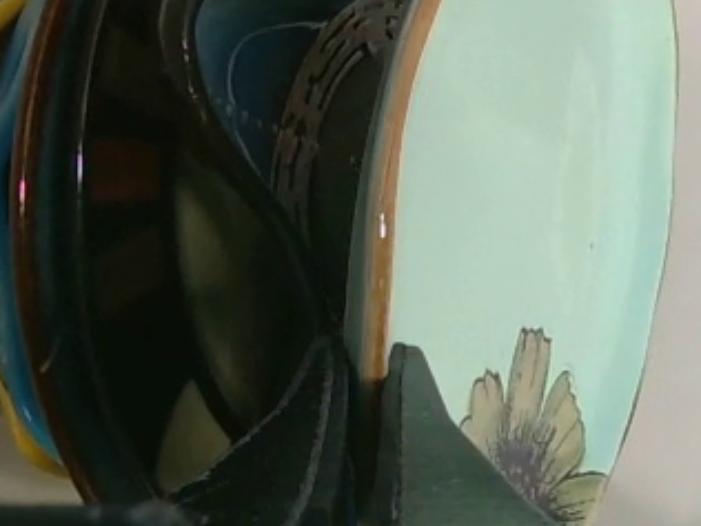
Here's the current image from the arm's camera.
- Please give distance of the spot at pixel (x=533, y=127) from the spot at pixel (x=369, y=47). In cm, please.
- About 4.3 cm.
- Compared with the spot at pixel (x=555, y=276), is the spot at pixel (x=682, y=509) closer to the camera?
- No.
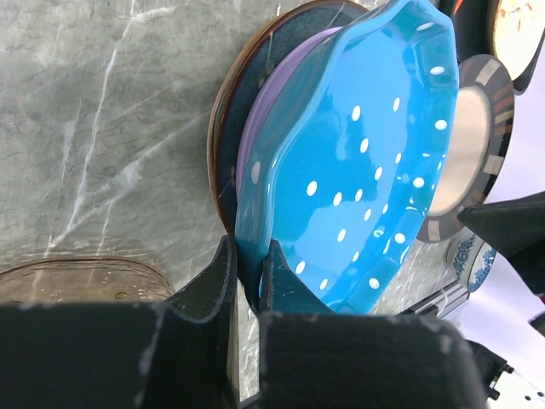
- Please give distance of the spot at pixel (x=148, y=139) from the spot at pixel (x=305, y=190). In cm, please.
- About 11.8 cm.
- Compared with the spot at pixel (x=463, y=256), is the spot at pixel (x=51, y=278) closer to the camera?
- Yes.
